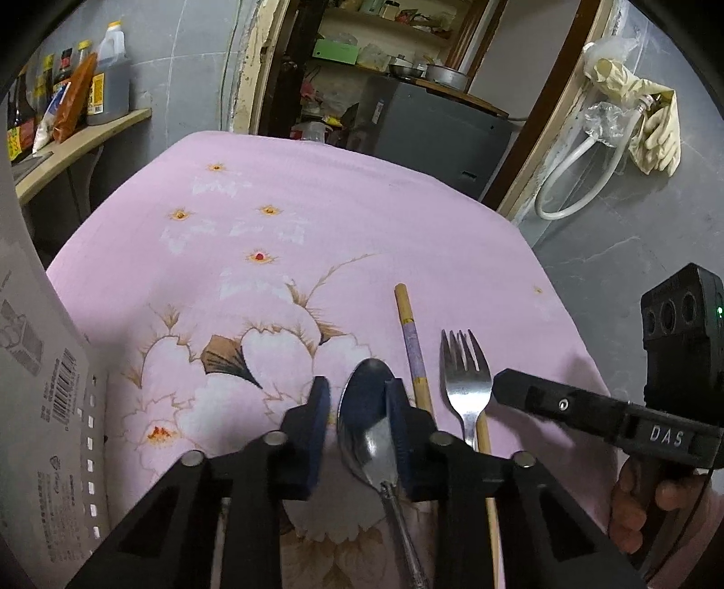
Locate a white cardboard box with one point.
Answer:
[40, 385]

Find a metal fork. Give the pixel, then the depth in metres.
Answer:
(466, 376), 0.146 metres

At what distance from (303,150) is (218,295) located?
0.20 m

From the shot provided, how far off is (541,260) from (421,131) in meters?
0.57

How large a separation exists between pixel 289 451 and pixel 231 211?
0.543ft

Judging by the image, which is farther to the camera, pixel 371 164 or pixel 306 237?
pixel 371 164

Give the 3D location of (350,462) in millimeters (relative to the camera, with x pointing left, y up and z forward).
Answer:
(3, -62, 106)

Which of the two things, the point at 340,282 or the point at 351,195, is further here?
the point at 351,195

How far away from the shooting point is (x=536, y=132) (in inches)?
19.75

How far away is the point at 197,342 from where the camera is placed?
0.12 meters

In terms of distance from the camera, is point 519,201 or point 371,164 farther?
point 519,201

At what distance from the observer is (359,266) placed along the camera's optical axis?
18.2cm

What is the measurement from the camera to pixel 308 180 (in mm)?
222

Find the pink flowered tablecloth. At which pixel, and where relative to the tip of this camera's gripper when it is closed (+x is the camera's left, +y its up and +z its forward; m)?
[281, 190], offset (0.061, 0.136, 0.072)

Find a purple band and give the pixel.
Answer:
(414,345)

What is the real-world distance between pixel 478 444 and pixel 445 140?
3.264 ft

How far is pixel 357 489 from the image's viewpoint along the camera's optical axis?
0.336ft

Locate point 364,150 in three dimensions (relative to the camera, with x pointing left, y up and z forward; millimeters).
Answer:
(-28, 635, 937)

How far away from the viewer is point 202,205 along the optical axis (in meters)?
0.17

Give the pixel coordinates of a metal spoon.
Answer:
(364, 407)

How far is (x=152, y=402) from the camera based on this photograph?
0.311ft

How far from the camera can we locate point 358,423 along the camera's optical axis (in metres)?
0.11
